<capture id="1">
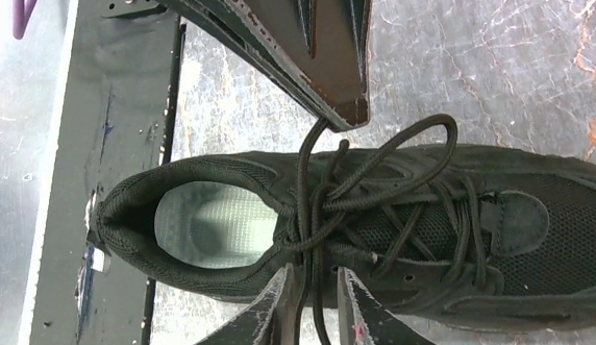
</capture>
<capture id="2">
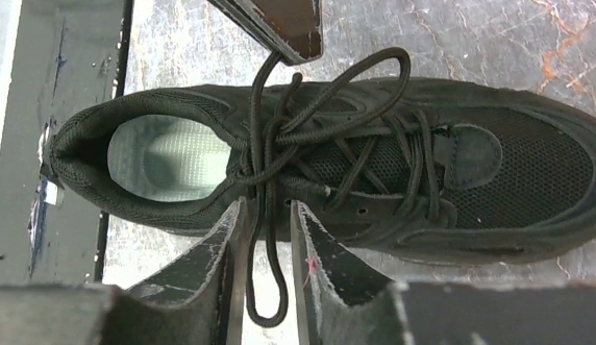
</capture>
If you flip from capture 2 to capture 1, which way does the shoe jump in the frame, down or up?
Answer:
down
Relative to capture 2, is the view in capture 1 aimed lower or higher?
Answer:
higher
